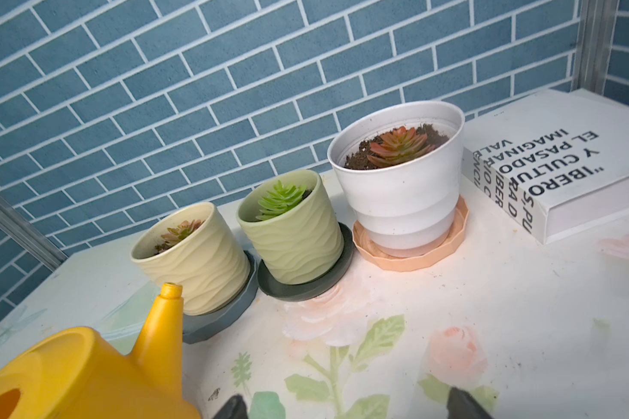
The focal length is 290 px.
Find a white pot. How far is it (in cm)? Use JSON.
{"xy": [401, 198], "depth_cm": 25.9}
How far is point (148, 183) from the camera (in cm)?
64.9
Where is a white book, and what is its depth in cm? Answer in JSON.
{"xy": [570, 158], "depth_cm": 30.3}
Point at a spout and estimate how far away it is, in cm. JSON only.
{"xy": [157, 348], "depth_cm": 23.0}
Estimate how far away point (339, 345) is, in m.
0.278
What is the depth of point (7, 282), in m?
0.647
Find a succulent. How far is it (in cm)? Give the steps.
Position in the image: (403, 146)
Edge pixels: (367, 158), (426, 135)
Size in pixels = sqrt((426 - 367)^2 + (158 - 135)^2) = 63 px
Real size ≈ 6.3 cm
Depth = focal length * real size / size in pixels = 290 * 6.3 / 63 = 29.0 cm
